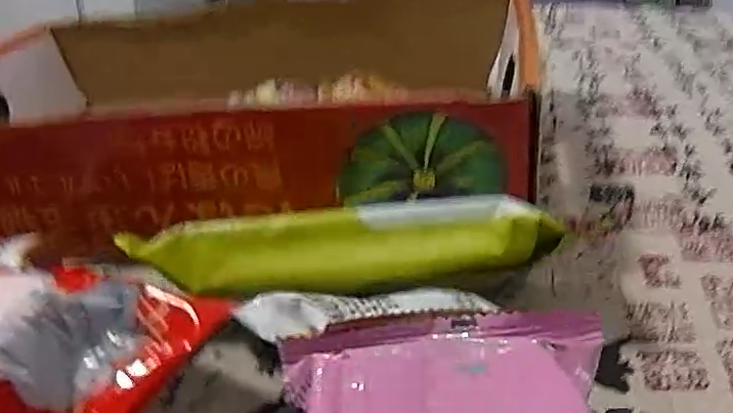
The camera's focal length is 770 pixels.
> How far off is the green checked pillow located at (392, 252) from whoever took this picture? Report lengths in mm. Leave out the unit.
Not found.
